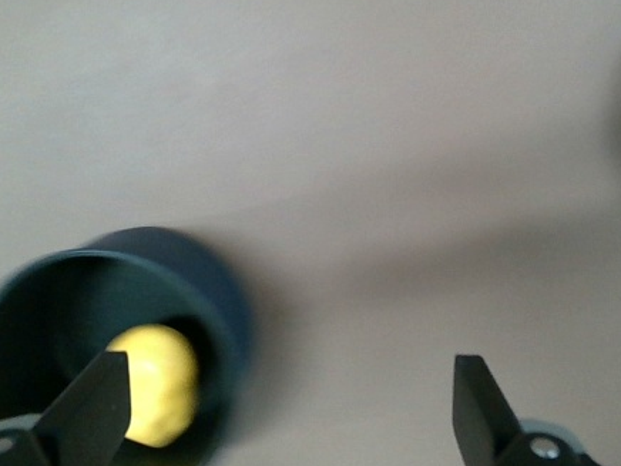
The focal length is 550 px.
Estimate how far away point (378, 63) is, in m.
0.39
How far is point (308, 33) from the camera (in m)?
0.39
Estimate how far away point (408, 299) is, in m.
0.40
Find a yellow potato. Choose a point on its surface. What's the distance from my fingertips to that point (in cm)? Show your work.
Where the fingertips would meet: pixel (297, 366), depth ≈ 16.4 cm
Yellow potato: pixel (161, 355), depth ≈ 36.4 cm
Ahead = object depth - fingertip depth = 36.4 - 16.4 = 20.0 cm
Right of the fingertips ≈ -10.4 cm
Down from the fingertips ≈ 6.6 cm
Straight-line distance = sqrt(ahead^2 + right^2 + down^2) = sqrt(20.0^2 + (-10.4)^2 + 6.6^2) = 23.5 cm
